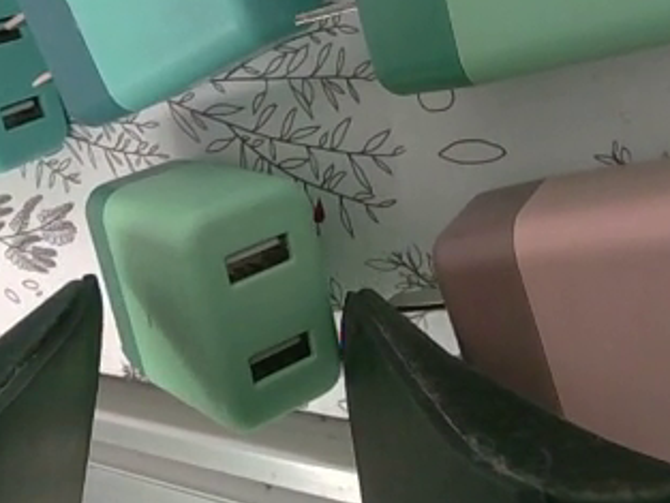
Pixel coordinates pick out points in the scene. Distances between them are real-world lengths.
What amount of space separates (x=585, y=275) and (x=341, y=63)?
59 mm

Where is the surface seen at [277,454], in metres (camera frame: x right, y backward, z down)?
(-0.014, -0.200, 0.047)

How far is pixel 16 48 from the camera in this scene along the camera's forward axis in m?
0.173

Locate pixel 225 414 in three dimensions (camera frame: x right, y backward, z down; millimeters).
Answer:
(-18, -140, 27)

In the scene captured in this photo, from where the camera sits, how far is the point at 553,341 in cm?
12.2

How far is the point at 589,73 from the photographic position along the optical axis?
5.18 inches

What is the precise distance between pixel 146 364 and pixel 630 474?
102 millimetres

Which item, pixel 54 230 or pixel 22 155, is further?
pixel 54 230

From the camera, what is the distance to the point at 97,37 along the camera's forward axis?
13.9cm

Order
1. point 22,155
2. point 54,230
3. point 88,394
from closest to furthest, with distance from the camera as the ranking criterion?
point 88,394 < point 22,155 < point 54,230

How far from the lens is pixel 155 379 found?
0.156 meters

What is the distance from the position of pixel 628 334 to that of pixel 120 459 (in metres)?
0.159

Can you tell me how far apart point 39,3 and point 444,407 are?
0.101 m

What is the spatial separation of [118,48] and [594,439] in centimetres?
9.6

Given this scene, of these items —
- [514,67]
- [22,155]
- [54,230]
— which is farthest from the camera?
[54,230]

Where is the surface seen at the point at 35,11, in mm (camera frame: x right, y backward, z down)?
(-54, -144, -43)

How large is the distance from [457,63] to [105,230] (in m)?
0.073

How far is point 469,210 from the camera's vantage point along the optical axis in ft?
0.443

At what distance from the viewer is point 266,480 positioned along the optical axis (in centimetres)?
20.6

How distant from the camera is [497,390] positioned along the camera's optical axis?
101 millimetres

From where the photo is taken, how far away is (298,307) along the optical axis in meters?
0.142

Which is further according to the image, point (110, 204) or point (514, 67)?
point (110, 204)

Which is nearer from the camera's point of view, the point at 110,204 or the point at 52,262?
the point at 110,204
